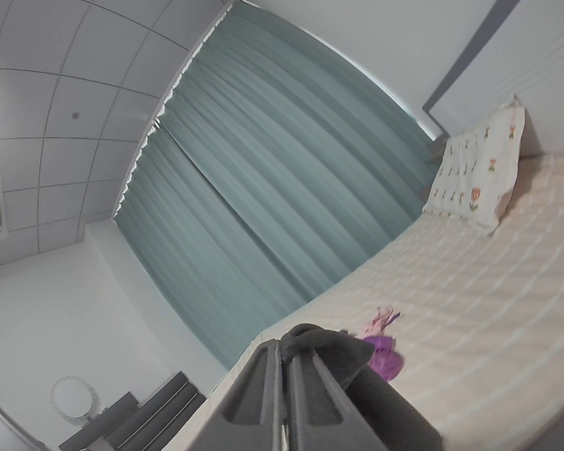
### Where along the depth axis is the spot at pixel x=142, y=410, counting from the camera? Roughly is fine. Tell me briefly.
Estimated at 1.5 metres.

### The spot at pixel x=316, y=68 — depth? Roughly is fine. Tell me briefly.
The spot at pixel x=316, y=68 sits about 1.5 metres away.

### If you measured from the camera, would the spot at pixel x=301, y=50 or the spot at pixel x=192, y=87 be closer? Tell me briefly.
That's the spot at pixel x=301, y=50.

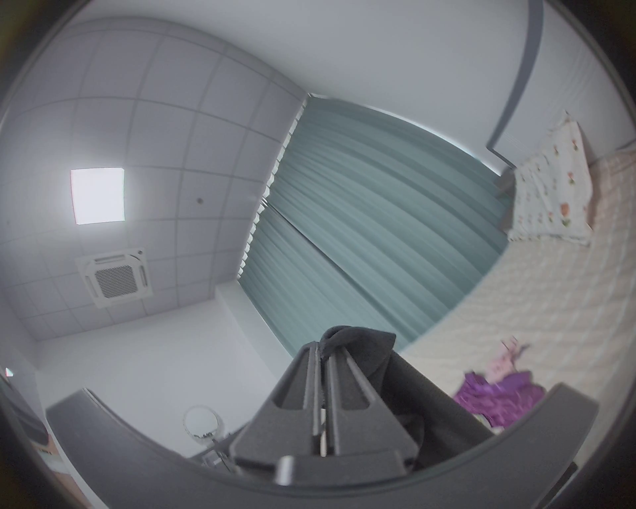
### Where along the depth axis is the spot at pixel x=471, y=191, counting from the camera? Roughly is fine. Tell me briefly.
Estimated at 1.0 metres.

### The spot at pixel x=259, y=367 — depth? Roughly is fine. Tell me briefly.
The spot at pixel x=259, y=367 sits about 2.3 metres away.

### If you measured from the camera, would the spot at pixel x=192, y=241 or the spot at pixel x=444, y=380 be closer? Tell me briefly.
That's the spot at pixel x=444, y=380.

